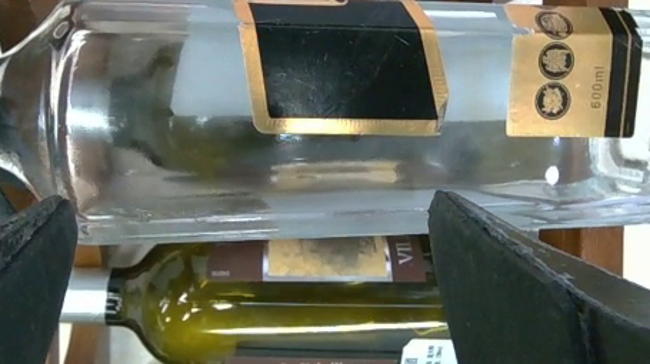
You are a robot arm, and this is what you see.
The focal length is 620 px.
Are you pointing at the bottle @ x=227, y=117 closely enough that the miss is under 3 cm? yep
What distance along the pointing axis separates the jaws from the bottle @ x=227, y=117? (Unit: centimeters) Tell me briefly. That'd be 1.9 cm.
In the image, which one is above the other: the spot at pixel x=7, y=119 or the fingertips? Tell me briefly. In the image, the spot at pixel x=7, y=119 is above the fingertips.
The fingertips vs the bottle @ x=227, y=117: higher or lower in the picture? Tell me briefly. The fingertips are lower in the picture.
